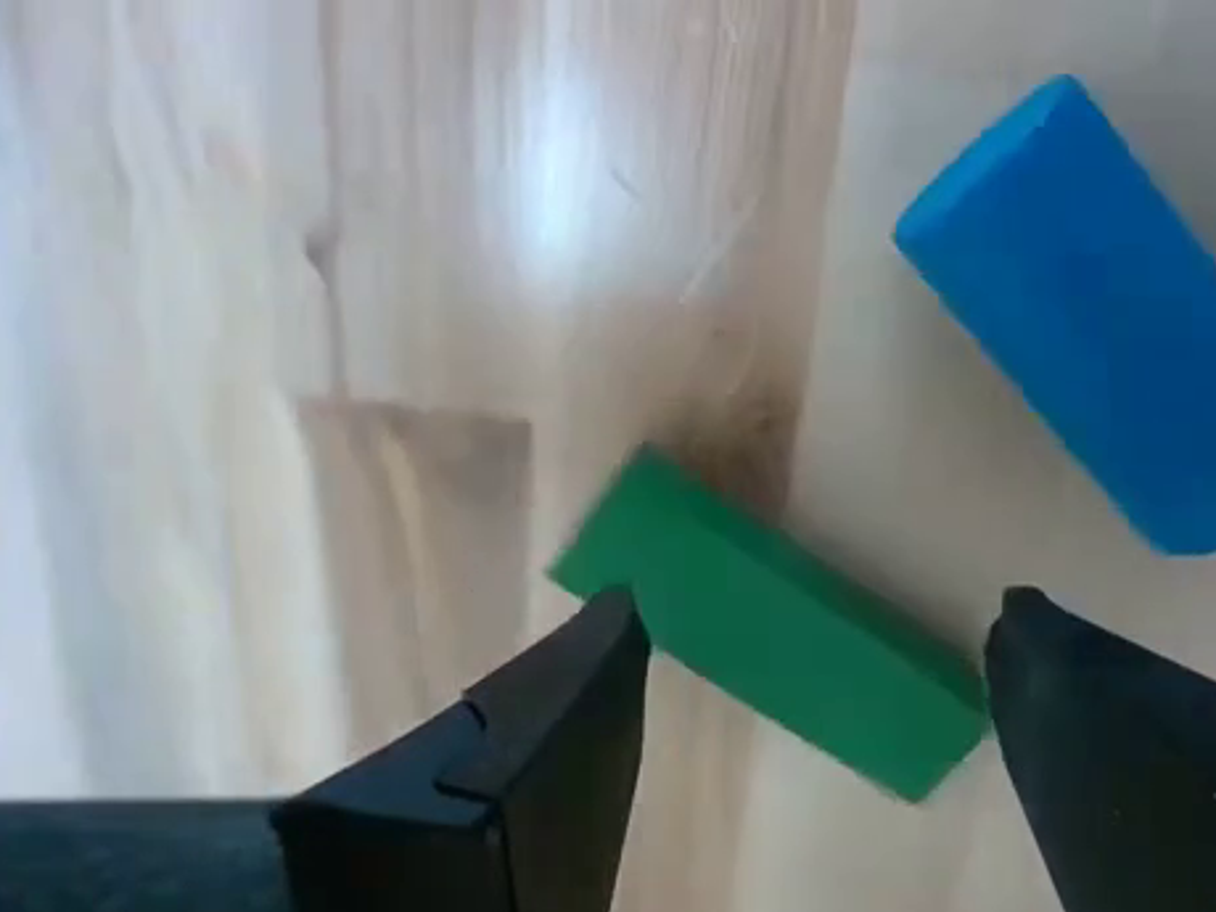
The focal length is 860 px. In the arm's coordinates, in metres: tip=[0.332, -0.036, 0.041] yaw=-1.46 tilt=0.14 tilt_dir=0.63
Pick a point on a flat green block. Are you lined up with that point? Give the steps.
Flat green block: at (767, 625)
Where the gripper would land: (810, 555)
Offset right in the picture ≈ -0.006 m
Offset up in the picture ≈ -0.010 m
Picture right, in the arm's axes = (cos(yaw), sin(yaw)) = (cos(-1.46), sin(-1.46)) = (0.111, -0.994)
Picture up, in the arm's axes = (-sin(yaw), cos(yaw)) = (0.994, 0.111)
Move = offset right × picture right + offset up × picture up = -0.006 × (0.111, -0.994) + (-0.010) × (0.994, 0.111) = (-0.011, 0.005) m
Target = tip + move = (0.332, -0.036) + (-0.011, 0.005) = (0.321, -0.031) m
Distance to move = √((-0.011)² + 0.005²) = 0.012 m
Lined up (within 0.02 m)? 0.012 < 0.02, so yes
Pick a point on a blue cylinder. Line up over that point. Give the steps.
Blue cylinder: at (1114, 318)
Where the gripper would land: (810, 555)
Offset right in the picture ≈ 0.038 m
Offset up in the picture ≈ 0.039 m
Picture right, in the arm's axes = (cos(yaw), sin(yaw)) = (cos(-1.46), sin(-1.46)) = (0.111, -0.994)
Picture up, in the arm's axes = (-sin(yaw), cos(yaw)) = (0.994, 0.111)
Move = offset right × picture right + offset up × picture up = 0.038 × (0.111, -0.994) + 0.039 × (0.994, 0.111) = (0.043, -0.033) m
Target = tip + move = (0.332, -0.036) + (0.043, -0.033) = (0.375, -0.069) m
Distance to move = √(0.043² + (-0.033)²) = 0.054 m
Already lined up (within 0.02 m)? 0.054 ≥ 0.02, so no
